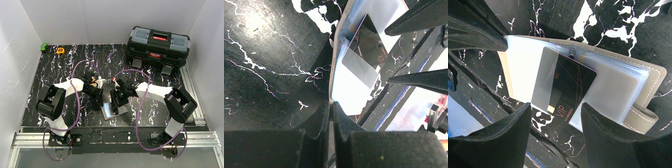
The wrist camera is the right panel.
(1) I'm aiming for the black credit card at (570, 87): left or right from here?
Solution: right
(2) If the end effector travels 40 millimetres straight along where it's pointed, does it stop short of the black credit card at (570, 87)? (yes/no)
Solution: no
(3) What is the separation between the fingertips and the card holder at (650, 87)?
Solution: 8.4 centimetres
